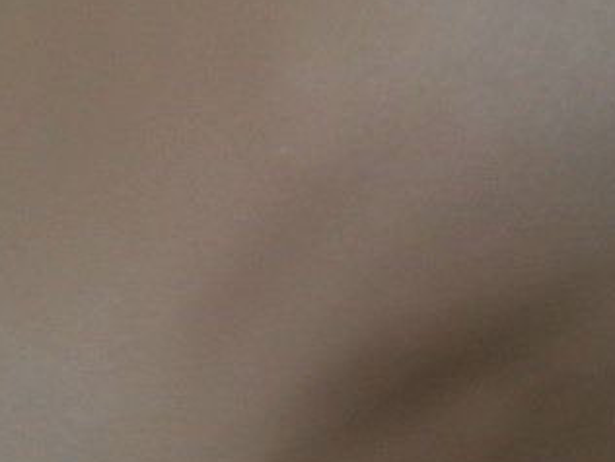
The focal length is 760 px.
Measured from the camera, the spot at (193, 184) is 0.463m away.
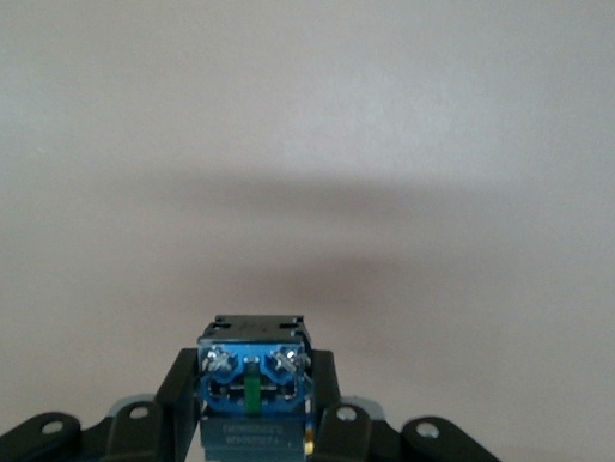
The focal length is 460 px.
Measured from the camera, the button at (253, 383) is 0.141m away.
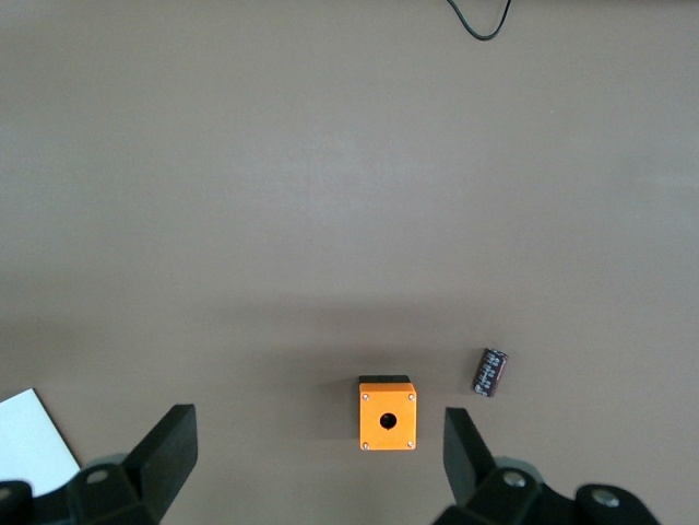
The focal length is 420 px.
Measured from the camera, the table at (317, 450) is 0.608m away.
